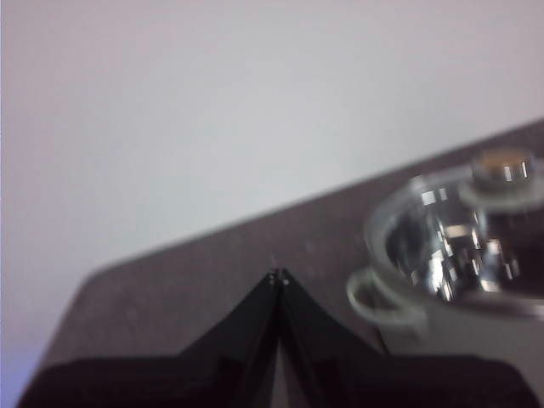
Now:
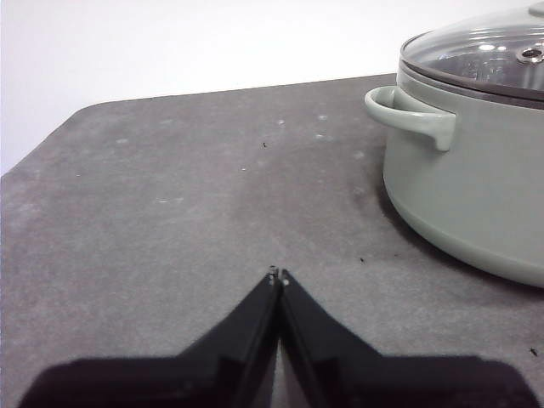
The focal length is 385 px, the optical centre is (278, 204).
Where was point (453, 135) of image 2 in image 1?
[427, 328]
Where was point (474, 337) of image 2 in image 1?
out of view
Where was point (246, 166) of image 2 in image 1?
hidden
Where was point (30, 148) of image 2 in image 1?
[41, 323]
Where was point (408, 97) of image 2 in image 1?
[382, 287]
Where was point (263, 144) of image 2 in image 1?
hidden
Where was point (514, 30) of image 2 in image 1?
[450, 179]
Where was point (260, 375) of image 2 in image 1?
on the gripper
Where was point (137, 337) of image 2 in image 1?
out of view
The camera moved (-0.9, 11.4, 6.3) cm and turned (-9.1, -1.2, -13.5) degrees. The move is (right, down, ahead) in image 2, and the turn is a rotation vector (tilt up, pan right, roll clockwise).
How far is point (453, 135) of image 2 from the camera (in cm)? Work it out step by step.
Match in image 1: (427, 328)
Lens distortion: small
Corrected for the turn = (427, 328) rotated by (9.1, 1.2, 13.5) degrees = (405, 295)
Disparity in y = 295 - 135 = 160 px
Pixels from centre = 295 - 204 = 91 px
Depth = (focal length * move down - pixels from centre * move ahead) / disparity = (385 * 11.4 - 91 * 6.3) / 160 = (4389 - 573.3) / 160 = 3815.7 / 160 = 23.8 cm
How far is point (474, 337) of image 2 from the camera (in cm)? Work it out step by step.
Match in image 1: out of view, so can't triangulate
Depth by eye: about 24.2 cm
